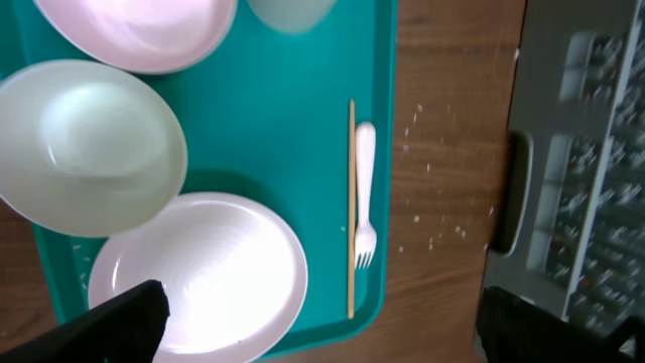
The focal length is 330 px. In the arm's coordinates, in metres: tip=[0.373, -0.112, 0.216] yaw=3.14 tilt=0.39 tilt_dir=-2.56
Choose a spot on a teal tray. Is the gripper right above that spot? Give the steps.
Teal tray: at (258, 101)
Going straight down, the gripper lands at: (244, 163)
Gap right in the picture ≈ 0.014 m
Gap up in the picture ≈ 0.055 m
Picture right, in the arm's axes = (cos(yaw), sin(yaw)) = (cos(3.14), sin(3.14)) = (-1.000, 0.002)
Picture up, in the arm's axes = (-sin(yaw), cos(yaw)) = (-0.002, -1.000)
Move = gap right × picture right + gap up × picture up = 0.014 × (-1.000, 0.002) + 0.055 × (-0.002, -1.000) = (-0.014, -0.055) m
Goal = tip + move = (0.373, -0.112) + (-0.014, -0.055) = (0.359, -0.167) m
Length of the move = √((-0.014)² + (-0.055)²) = 0.057 m
Lined up (within 0.02 m)? 0.057 ≥ 0.02, so no
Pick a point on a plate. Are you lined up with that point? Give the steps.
Plate: at (218, 247)
Going straight down, the gripper lands at: (244, 163)
Gap right in the picture ≈ -0.029 m
Gap up in the picture ≈ -0.078 m
Picture right, in the arm's axes = (cos(yaw), sin(yaw)) = (cos(3.14), sin(3.14)) = (-1.000, 0.002)
Picture up, in the arm's axes = (-sin(yaw), cos(yaw)) = (-0.002, -1.000)
Move = gap right × picture right + gap up × picture up = -0.029 × (-1.000, 0.002) + (-0.078) × (-0.002, -1.000) = (0.029, 0.078) m
Goal = tip + move = (0.373, -0.112) + (0.029, 0.078) = (0.402, -0.034) m
Length of the move = √(0.029² + 0.078²) = 0.083 m
Lined up (within 0.02 m)? 0.083 ≥ 0.02, so no
